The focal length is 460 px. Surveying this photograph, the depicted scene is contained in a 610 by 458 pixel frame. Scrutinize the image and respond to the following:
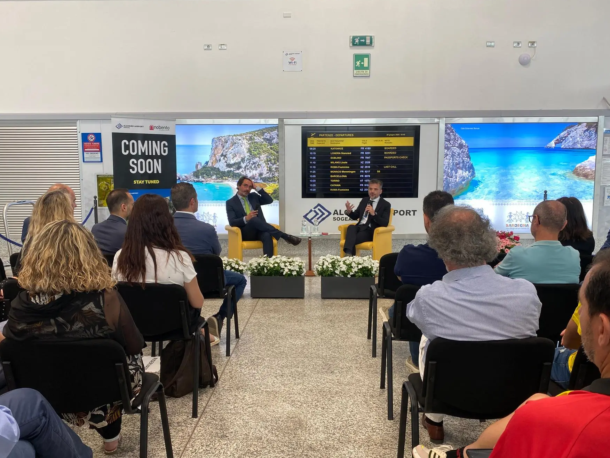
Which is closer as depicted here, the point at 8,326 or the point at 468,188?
the point at 8,326

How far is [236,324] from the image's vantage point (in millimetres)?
4368

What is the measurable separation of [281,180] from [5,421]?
7.15 metres

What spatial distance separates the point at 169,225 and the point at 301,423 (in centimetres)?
157

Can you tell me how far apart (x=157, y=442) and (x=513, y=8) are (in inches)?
328

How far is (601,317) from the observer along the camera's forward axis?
1072mm

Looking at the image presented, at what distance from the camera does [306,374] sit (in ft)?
12.0

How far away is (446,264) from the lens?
7.45 ft

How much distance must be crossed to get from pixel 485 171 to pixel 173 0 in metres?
6.26

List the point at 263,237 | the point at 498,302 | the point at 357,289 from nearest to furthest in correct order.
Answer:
the point at 498,302 < the point at 357,289 < the point at 263,237

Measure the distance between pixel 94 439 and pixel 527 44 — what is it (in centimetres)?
839

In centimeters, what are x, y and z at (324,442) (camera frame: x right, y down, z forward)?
(12, 126, 272)

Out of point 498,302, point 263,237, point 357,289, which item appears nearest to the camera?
point 498,302

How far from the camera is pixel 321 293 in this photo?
585 centimetres

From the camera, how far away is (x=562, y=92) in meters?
7.90

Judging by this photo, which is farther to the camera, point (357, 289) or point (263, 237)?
point (263, 237)

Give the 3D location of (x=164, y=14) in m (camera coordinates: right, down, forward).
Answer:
(-2.42, -3.69, 7.90)

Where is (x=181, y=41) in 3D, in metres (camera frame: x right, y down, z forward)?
(-2.15, -3.25, 7.97)

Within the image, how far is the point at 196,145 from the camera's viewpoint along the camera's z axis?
8323mm

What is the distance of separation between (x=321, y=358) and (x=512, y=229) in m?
5.79

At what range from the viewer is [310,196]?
827 centimetres

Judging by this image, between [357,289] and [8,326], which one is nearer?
[8,326]

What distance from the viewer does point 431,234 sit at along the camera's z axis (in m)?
2.38
